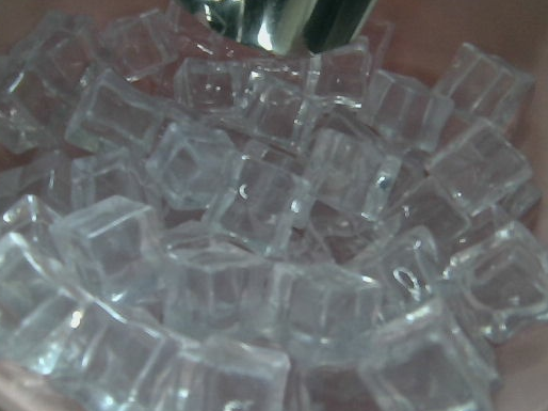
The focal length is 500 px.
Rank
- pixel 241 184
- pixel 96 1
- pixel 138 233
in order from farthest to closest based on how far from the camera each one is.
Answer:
pixel 96 1 > pixel 241 184 > pixel 138 233

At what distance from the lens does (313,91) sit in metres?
0.203

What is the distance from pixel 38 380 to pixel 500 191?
15.0cm

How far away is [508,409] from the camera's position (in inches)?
4.40

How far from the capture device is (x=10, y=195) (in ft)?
0.564

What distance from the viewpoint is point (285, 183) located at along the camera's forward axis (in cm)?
16.9

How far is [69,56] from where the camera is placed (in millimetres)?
185

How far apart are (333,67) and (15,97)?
121mm

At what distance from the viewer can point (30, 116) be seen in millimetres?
179

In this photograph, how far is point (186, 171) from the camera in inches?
6.97

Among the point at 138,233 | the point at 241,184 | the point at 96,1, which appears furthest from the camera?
the point at 96,1

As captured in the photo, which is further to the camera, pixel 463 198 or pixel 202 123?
pixel 202 123

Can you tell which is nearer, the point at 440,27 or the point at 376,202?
the point at 376,202

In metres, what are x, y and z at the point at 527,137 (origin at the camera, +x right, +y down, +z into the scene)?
(0.092, -0.025, 0.181)

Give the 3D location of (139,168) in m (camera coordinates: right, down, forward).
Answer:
(-0.049, -0.014, 0.182)

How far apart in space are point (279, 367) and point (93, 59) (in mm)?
139

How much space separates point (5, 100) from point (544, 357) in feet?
0.606

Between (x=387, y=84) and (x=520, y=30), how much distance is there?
50 millimetres

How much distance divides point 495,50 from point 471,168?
0.049 m

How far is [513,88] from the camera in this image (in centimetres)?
18.0

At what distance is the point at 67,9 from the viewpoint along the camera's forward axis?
18.5 cm

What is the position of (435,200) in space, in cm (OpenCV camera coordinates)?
(5.7, -0.2, 17.3)
